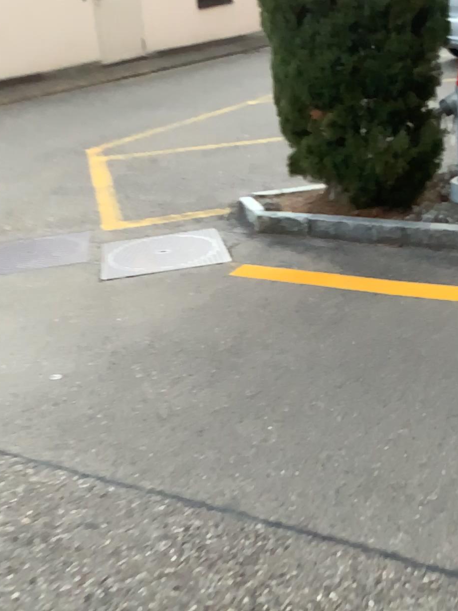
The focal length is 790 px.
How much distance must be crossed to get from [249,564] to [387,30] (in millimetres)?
2945

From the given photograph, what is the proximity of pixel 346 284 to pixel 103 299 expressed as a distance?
1.18 metres

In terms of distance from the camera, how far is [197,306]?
367 centimetres

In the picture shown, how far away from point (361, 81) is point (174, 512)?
269cm

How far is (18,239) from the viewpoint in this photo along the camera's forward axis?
16.4ft

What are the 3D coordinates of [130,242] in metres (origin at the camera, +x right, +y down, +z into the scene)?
(-0.57, -0.36, 4.64)

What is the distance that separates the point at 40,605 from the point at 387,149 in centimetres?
305

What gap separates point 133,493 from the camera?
240 centimetres

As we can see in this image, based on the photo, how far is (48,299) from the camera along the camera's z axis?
3.98 metres

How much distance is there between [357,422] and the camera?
261 cm

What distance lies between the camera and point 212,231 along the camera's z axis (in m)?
4.69

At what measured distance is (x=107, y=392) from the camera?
3.01 meters

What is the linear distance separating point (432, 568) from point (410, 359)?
3.66ft

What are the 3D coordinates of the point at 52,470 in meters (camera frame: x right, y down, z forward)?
(-0.57, 0.53, 2.57)

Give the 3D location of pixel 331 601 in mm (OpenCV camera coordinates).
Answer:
(248, 713, 1899)

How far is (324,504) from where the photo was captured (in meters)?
2.24

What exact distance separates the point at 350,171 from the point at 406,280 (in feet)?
3.08

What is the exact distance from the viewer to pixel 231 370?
3063 millimetres
